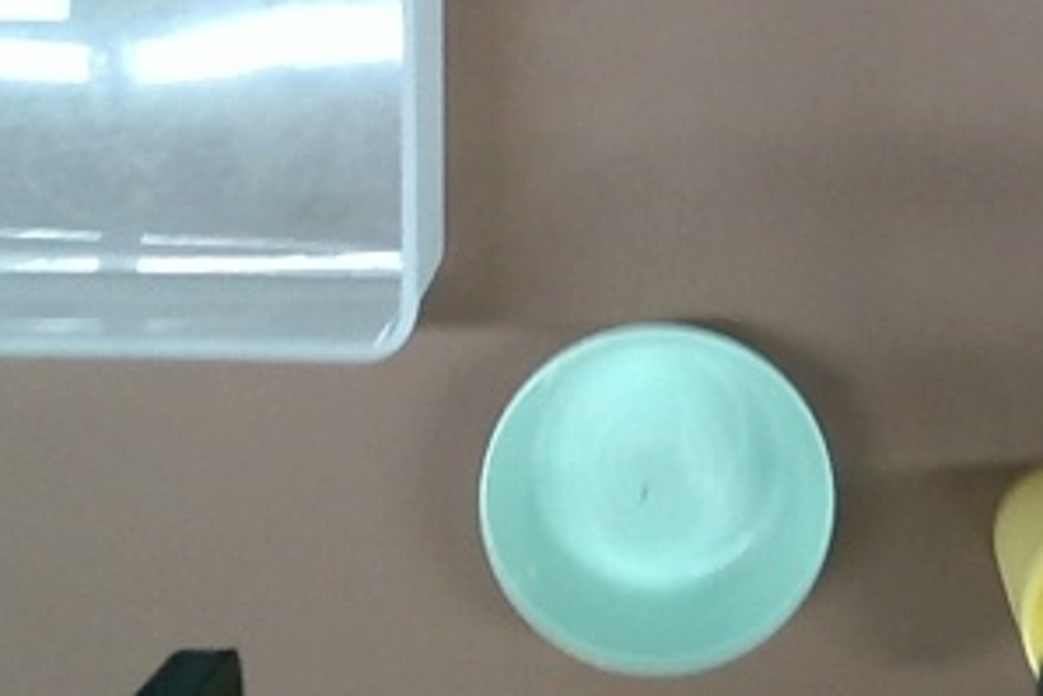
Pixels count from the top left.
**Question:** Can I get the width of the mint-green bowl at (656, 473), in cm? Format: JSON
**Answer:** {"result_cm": 12.2}

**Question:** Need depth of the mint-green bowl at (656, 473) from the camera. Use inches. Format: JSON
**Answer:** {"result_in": 19.6}

